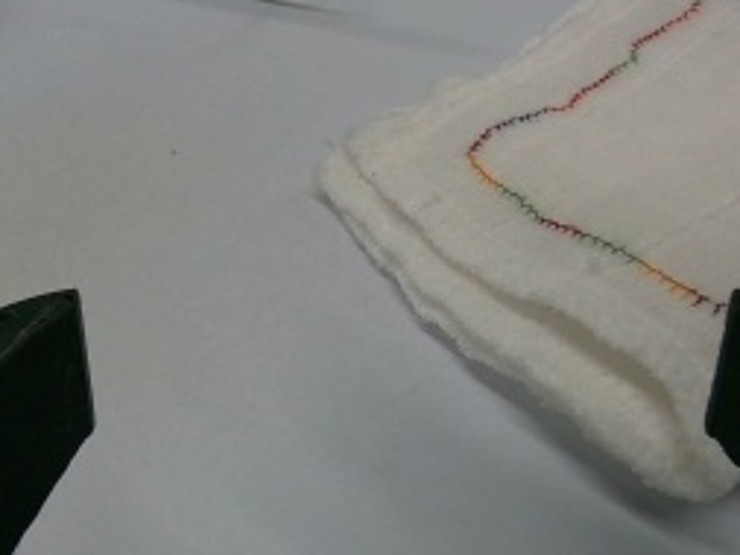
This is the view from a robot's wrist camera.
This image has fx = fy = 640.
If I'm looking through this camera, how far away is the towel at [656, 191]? It's 180 mm away.
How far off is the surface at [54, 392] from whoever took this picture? 79 mm.
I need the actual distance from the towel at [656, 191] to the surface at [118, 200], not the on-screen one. I'd say 181 mm.
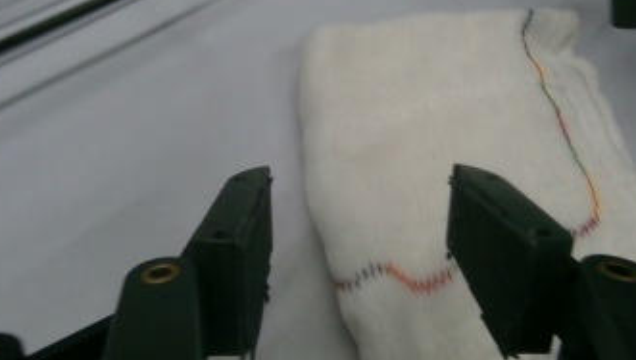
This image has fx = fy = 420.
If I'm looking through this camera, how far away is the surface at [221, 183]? It's 156 mm away.
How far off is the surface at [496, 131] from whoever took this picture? 184 mm.
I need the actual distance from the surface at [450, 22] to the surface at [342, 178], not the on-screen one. I'd say 98 mm.
